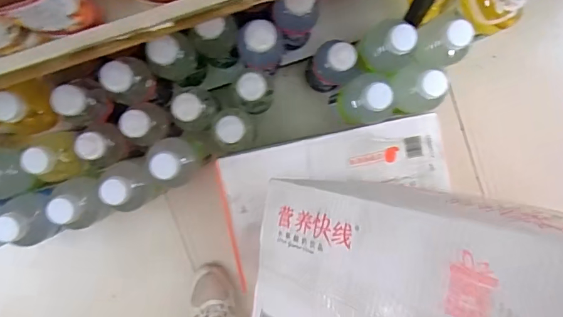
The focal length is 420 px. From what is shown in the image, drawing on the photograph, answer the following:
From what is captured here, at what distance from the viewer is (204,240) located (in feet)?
2.797

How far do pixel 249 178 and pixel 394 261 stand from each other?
0.307 metres

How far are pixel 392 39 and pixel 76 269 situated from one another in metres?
0.956

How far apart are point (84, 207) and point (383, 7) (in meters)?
0.615

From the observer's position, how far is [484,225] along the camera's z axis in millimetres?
333

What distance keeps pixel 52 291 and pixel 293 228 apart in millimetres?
874

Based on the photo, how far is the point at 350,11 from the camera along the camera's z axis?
784mm

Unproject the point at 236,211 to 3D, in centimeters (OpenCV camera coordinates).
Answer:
(-6.9, 8.0, 64.3)

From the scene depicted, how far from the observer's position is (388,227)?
0.390 meters

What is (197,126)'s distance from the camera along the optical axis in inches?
27.05

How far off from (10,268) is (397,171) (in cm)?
94.1

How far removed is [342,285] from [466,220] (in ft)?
0.463

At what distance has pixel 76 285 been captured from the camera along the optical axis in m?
1.095

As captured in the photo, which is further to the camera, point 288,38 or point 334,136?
point 288,38

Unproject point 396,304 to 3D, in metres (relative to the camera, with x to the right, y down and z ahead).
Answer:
(0.102, 0.129, 0.374)

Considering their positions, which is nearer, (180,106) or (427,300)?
(427,300)

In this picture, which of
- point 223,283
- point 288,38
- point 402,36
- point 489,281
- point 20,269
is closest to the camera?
point 489,281

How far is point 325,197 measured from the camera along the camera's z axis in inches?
17.66

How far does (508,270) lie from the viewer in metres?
0.313

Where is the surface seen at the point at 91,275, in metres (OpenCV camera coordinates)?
(-0.494, 0.306, 1.104)

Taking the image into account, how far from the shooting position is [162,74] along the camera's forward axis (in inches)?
24.89

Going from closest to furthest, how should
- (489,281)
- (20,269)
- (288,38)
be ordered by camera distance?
(489,281) < (288,38) < (20,269)
